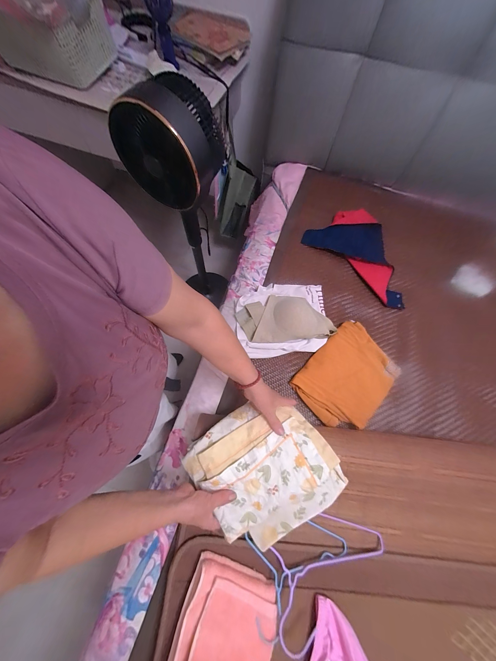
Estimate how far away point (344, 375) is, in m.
0.628
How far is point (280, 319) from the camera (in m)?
0.649
